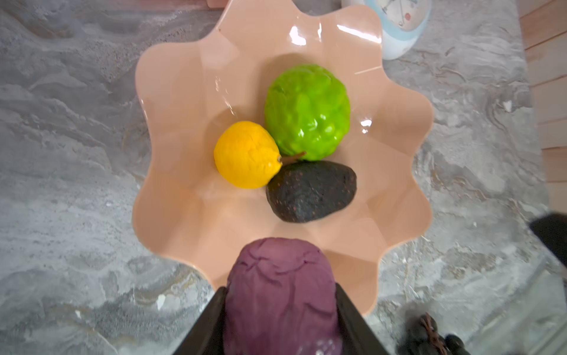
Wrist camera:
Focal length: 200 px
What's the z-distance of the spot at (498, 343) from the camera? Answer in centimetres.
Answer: 32.1 cm.
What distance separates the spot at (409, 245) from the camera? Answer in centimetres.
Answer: 26.8 cm.
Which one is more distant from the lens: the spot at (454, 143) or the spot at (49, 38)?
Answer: The spot at (454, 143).
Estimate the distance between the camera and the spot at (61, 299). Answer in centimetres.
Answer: 16.5 cm.
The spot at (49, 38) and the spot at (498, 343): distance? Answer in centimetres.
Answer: 66.8 cm.
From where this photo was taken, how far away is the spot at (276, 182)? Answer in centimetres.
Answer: 16.6 cm.
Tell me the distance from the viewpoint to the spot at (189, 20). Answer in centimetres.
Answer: 19.1 cm.
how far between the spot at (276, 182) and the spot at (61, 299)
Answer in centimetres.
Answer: 20.0 cm.
